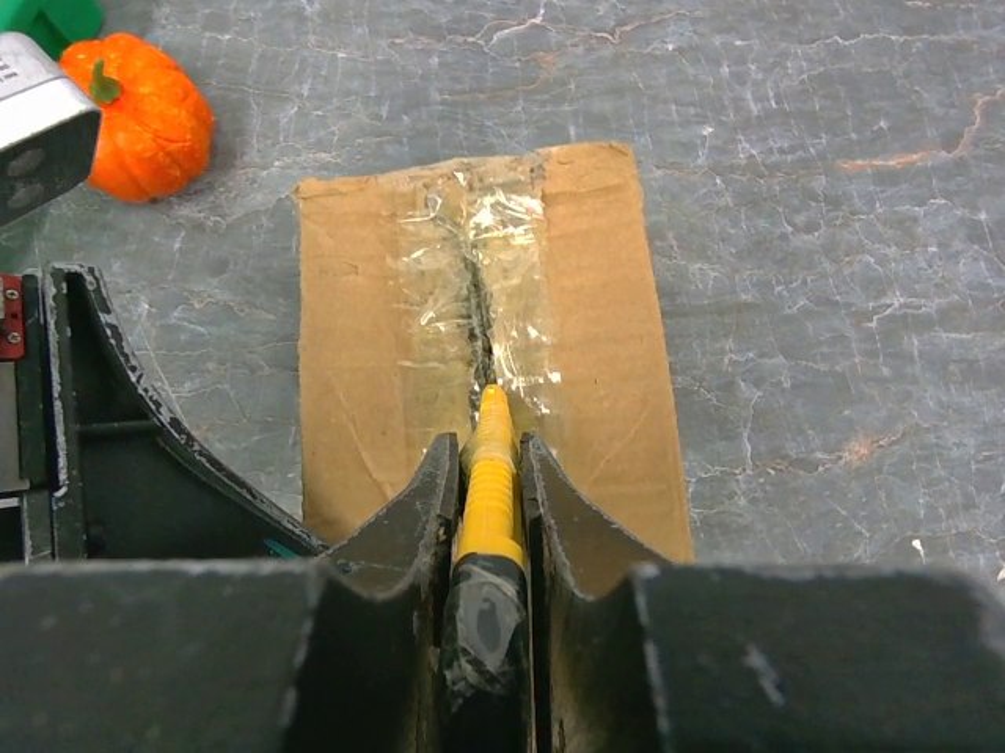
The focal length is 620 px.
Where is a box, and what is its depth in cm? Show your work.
Location: (545, 223)
Edges: (300, 360), (665, 351)
Apparent size = sqrt((665 - 300)^2 + (360 - 351)^2) = 365 px
True size: about 11.2 cm
Distance from the camera = focal length * true size / apparent size = 620 * 11.2 / 365 = 19.0 cm
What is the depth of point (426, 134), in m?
0.351
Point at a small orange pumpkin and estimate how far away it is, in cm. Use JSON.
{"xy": [154, 140], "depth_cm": 29.4}
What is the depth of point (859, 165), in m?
0.361
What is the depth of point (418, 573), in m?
0.072
